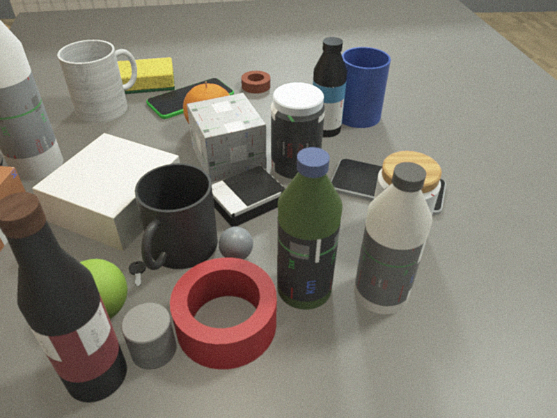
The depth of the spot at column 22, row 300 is 38 centimetres.
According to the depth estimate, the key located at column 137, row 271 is 59 centimetres from the camera.
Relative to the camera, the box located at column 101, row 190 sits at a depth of 62 centimetres.
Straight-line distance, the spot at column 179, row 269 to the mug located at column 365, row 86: 42 centimetres.
